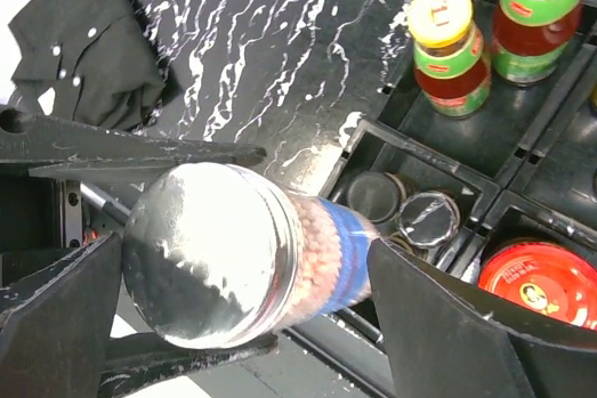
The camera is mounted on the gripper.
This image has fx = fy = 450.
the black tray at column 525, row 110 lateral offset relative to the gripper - right by 24 cm
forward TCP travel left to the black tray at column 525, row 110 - 22 cm
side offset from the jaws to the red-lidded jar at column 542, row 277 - right by 17 cm
